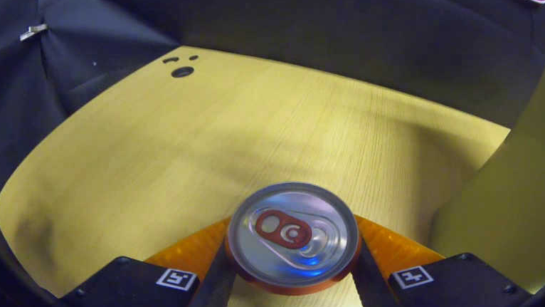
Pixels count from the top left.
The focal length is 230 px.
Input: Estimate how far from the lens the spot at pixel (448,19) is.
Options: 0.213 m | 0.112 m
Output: 0.213 m
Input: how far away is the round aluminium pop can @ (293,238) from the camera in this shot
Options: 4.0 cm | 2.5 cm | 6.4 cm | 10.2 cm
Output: 10.2 cm
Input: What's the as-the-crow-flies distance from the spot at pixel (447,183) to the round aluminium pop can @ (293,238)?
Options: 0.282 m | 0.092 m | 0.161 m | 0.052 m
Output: 0.282 m
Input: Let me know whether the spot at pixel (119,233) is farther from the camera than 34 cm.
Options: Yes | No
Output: No
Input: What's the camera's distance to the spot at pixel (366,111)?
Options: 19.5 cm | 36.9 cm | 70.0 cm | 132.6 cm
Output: 36.9 cm
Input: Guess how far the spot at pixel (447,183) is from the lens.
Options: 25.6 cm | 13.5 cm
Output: 25.6 cm
